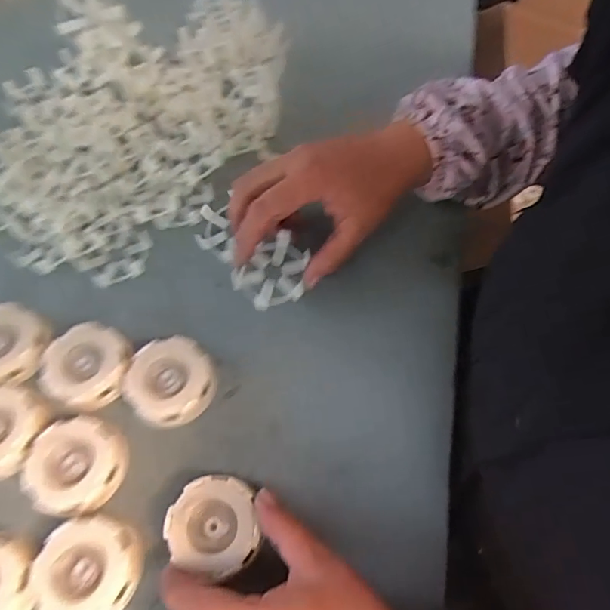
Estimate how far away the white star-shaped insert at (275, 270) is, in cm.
38.1
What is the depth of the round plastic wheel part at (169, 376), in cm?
35.7
